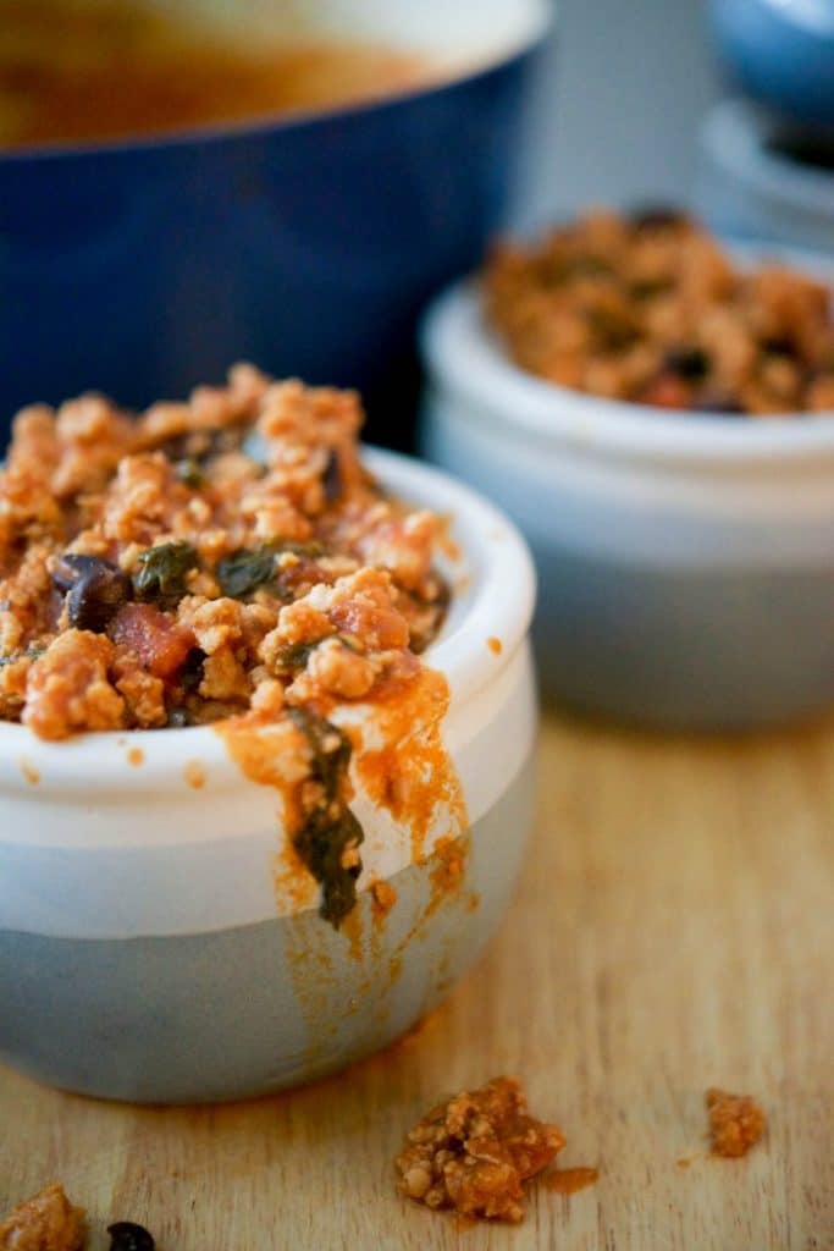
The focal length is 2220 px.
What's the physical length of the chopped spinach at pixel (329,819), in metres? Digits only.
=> 0.035
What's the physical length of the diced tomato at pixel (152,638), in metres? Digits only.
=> 0.014
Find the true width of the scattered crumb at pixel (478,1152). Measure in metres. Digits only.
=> 0.023
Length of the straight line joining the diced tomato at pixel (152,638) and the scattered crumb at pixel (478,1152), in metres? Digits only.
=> 0.103
